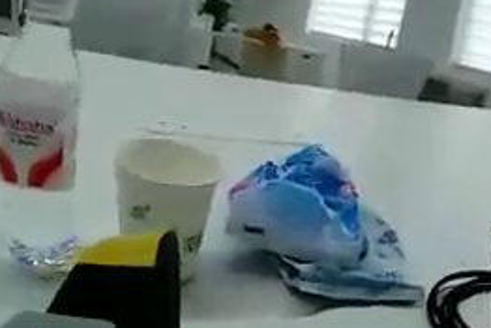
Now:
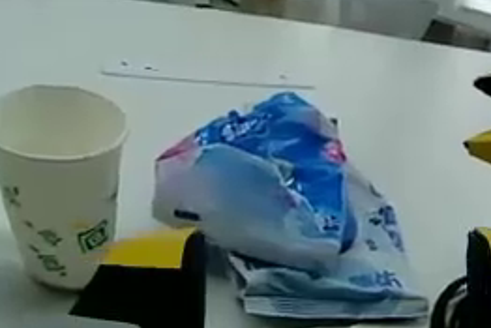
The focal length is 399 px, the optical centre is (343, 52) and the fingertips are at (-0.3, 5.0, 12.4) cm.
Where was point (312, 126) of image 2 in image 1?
[332, 172]
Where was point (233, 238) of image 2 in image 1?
[286, 244]
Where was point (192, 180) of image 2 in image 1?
[257, 204]
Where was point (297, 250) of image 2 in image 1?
[331, 251]
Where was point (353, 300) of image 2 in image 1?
[371, 287]
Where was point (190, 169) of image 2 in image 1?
[256, 197]
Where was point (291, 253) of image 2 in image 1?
[327, 254]
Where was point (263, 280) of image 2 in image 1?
[310, 271]
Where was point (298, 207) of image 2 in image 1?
[333, 222]
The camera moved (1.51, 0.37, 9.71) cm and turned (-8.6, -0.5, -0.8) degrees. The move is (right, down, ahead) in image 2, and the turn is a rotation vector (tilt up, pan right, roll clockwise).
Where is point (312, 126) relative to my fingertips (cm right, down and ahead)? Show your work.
Match in image 1: (332, 172)
Lens distortion: small
With the camera's turn undone = (332, 172) rotated by (8.6, 0.5, 0.8) degrees = (335, 109)
Parallax in x = 335 - 312 = 23 px
Pixels from centre = 335 - 343 = -8 px
Depth = (focal length * move right - pixels from centre * move ahead) / parallax = (399 * 1.51 - (-8) * 9.71) / 23 = (602.49 - (-77.68)) / 23 = 680.17 / 23 = 29.6 cm
Right of the camera = (x - centre x) * depth / focal length = (312 - 343) * 29.6 / 399 = -2.3 cm
Down from the camera = (y - centre y) * depth / focal length = (126 - 52) * 29.6 / 399 = 5.5 cm
From the fingertips = (right, down, depth) - fingertips = (-2.3, 5.5, 29.6) - (-0.3, 5.0, 12.4) = (-2.0, 0.5, 17.2) cm
Between the fingers? no
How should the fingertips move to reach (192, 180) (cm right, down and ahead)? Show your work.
Match in image 1: (257, 204)
Lens distortion: too large to triangulate
Estimated depth ≈ 17.5 cm
Right of the camera ≈ -7.3 cm
Down from the camera ≈ 6.2 cm
From the fingertips = (right, down, depth) - fingertips = (-7.3, 6.2, 17.5) - (-0.3, 5.0, 12.4) = (-7.0, 1.2, 5.1) cm
Between the fingers? no
